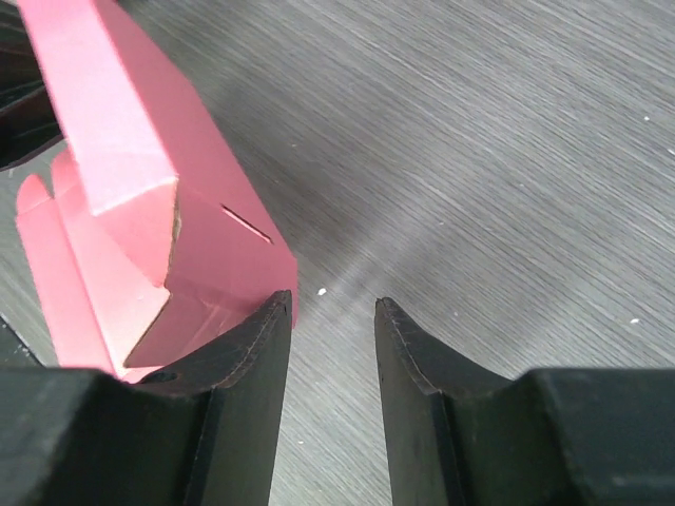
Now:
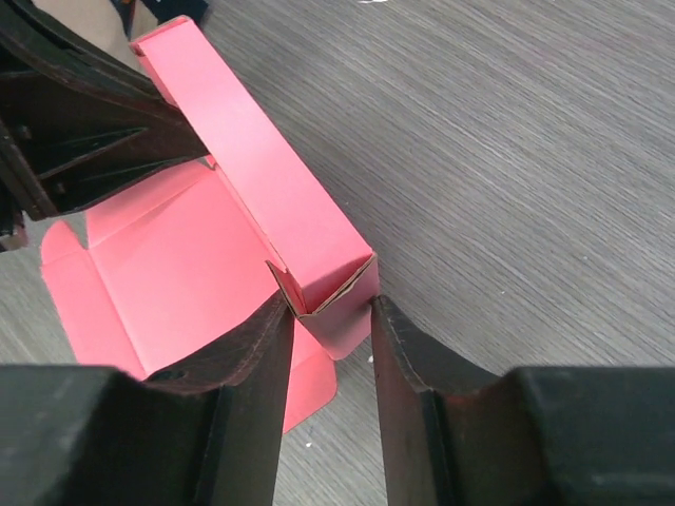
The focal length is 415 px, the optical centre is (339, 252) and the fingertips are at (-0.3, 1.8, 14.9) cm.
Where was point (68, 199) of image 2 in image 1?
[5, 156]
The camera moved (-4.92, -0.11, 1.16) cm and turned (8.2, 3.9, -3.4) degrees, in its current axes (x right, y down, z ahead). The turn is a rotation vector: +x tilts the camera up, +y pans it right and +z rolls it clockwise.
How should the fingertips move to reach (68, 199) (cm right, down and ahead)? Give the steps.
Match in image 1: (5, 156)
Lens distortion: small
With the camera's turn undone = (5, 156) rotated by (-8.2, -3.9, 3.4) degrees = (-29, 192)
Disparity in x = -29 - 68 = -97 px
Pixels from centre = -29 - 339 = -368 px
Depth = (focal length · move right - pixels from centre · move ahead) / disparity = (415 · (-4.92) - (-368) · 1.16) / (-97) = (-2041.8 - (-426.88)) / (-97) = -1614.92 / (-97) = 16.6 cm
Right of the camera ≈ -11.0 cm
Down from the camera ≈ -2.1 cm
From the fingertips = (right, down, depth) - fingertips = (-11.0, -2.1, 16.6) - (-0.3, 1.8, 14.9) = (-10.7, -3.9, 1.7) cm
Between the fingers? no
